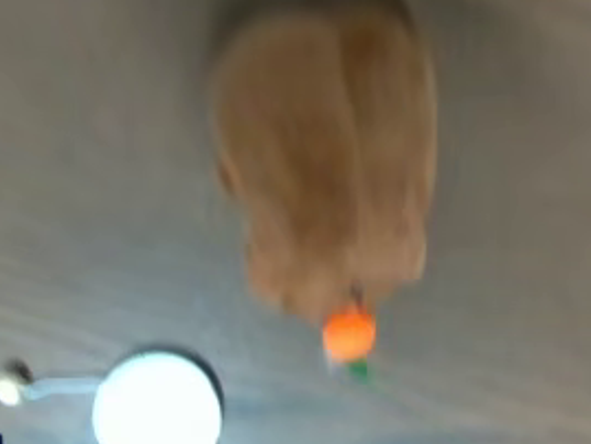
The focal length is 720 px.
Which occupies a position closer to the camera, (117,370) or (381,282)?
(381,282)

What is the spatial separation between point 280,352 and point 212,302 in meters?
0.037

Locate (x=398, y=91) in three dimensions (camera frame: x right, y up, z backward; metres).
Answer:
(0.034, 0.043, -0.235)

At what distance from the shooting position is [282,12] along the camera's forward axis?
1.026 ft

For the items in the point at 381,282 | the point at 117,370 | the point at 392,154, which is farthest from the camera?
the point at 117,370

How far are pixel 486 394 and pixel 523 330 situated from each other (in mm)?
33

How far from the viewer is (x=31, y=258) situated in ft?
1.000

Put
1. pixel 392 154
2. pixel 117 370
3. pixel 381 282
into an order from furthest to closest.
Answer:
pixel 117 370, pixel 381 282, pixel 392 154

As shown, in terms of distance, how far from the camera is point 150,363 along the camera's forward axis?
0.301 meters

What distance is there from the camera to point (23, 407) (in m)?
0.303

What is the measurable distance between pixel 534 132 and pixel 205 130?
14.7 centimetres

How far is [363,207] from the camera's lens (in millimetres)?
233

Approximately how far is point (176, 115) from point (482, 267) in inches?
5.88

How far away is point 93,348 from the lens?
1.002 feet

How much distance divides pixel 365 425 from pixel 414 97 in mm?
149

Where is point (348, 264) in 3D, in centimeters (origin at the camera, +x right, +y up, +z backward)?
(1.8, -1.5, -24.5)

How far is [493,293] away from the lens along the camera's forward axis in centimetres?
31.5

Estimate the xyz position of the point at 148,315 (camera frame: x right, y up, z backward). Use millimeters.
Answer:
(-62, -40, -307)

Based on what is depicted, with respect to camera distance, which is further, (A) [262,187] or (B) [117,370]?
(B) [117,370]

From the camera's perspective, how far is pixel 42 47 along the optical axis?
0.307 meters

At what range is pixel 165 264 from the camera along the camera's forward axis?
1.010ft

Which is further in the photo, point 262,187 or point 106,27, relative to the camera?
point 106,27

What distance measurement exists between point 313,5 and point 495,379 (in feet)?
0.605
